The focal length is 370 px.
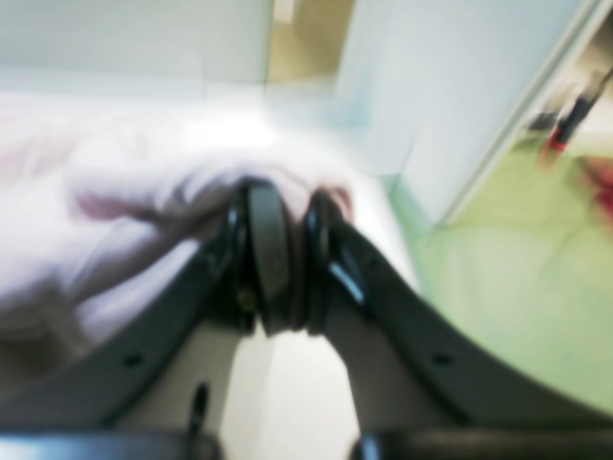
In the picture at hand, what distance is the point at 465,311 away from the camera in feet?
1.30

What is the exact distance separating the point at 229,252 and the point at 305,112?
55.5cm

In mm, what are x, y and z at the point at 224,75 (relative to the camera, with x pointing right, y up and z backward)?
(-138, 259, -612)

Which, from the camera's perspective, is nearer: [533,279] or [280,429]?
[280,429]

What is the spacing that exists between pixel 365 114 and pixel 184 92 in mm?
297

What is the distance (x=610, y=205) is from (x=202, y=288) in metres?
0.68

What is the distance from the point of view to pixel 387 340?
6.5cm

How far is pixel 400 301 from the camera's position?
0.237ft

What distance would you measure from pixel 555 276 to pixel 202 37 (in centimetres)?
58.8

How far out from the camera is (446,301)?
399mm

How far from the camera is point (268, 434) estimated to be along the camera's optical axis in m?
0.29

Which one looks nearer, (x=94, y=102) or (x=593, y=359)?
(x=593, y=359)

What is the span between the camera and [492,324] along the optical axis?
0.39 metres

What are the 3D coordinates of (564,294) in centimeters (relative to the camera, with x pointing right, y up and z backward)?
(29.8, -7.5, -43.4)

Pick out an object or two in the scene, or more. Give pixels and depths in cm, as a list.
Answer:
- green floor [532,293]: 42.7 cm

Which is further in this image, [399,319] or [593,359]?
[593,359]

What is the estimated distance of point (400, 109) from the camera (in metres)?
0.51

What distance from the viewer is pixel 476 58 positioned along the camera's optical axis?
0.38m
